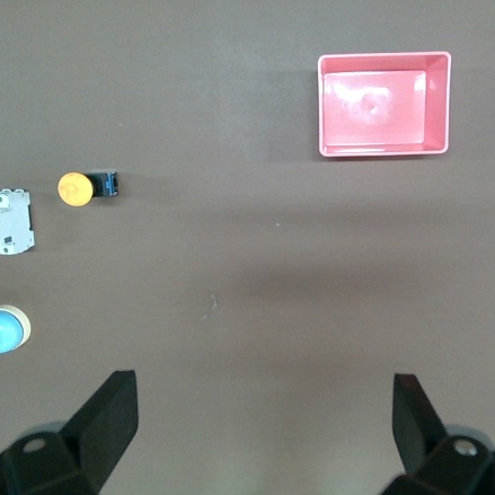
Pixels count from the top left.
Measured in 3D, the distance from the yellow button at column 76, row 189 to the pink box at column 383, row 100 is 382 mm.
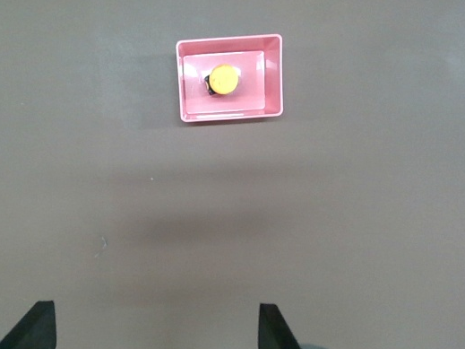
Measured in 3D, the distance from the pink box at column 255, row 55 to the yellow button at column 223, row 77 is 108 mm.
